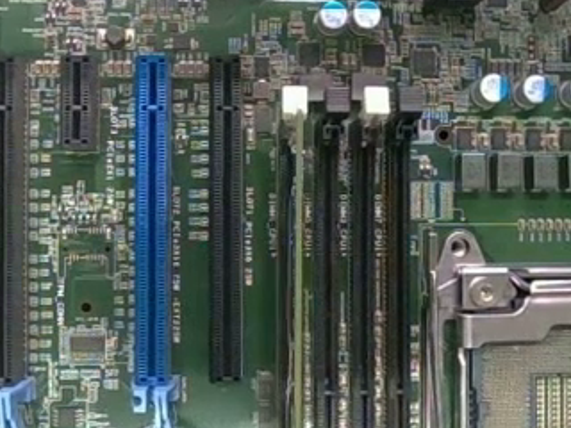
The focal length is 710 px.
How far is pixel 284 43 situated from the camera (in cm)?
20.3

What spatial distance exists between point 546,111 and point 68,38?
0.459 feet

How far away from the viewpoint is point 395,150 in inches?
7.93

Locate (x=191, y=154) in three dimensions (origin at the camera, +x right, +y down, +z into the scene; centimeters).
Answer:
(-2.7, -1.7, 20.0)

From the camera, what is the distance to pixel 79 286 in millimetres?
197

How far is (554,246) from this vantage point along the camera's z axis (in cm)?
20.7

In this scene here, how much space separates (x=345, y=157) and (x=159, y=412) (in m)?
0.087

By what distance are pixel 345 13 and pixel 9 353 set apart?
133 millimetres

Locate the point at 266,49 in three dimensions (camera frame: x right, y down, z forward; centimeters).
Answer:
(-0.5, -4.7, 20.2)

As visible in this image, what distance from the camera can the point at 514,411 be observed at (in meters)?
0.203

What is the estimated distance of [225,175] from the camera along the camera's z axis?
20.0 centimetres

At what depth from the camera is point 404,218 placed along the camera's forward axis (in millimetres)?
203

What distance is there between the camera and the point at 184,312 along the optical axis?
0.653 ft

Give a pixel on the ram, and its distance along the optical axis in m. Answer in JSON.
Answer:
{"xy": [298, 312], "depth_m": 0.195}

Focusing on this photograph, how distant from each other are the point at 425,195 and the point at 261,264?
0.169 feet
